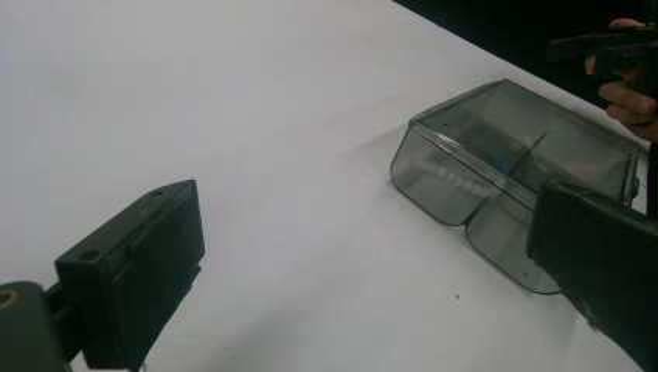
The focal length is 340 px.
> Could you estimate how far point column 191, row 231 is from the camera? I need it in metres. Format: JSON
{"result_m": 0.085}
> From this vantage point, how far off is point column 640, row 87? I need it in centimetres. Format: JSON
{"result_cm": 39.0}
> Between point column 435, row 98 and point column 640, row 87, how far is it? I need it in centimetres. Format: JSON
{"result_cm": 24.5}
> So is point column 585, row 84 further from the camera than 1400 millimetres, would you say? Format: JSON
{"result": false}
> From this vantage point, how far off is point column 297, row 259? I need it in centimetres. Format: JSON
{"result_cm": 16.8}
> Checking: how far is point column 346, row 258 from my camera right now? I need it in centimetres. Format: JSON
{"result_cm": 17.8}
